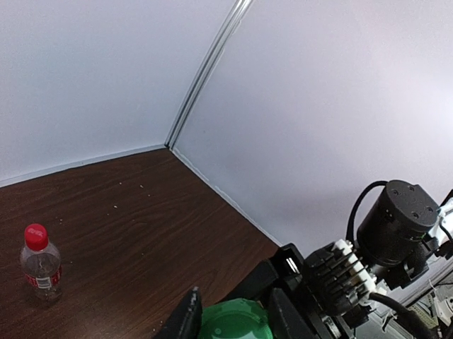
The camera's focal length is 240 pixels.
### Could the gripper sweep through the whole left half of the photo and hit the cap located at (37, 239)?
Yes

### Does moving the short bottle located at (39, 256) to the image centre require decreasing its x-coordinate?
No

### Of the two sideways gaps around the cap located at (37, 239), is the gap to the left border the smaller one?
Yes

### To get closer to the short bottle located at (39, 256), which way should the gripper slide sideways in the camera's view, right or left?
Left

